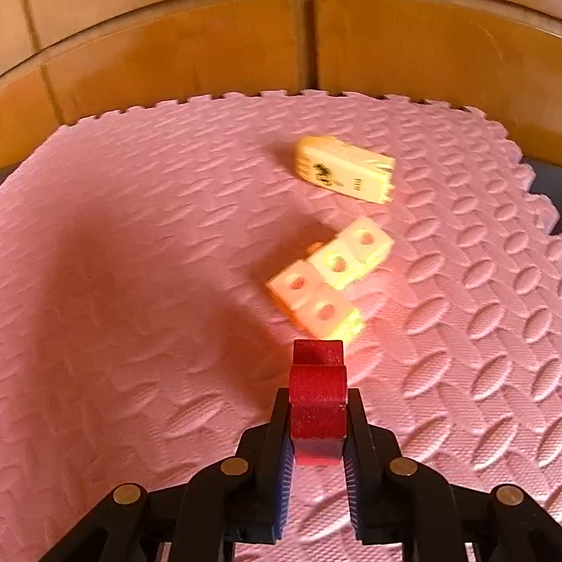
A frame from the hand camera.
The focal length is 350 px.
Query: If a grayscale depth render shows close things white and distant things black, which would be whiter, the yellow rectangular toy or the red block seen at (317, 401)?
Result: the red block
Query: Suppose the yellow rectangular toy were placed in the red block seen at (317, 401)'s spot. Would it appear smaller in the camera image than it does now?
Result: no
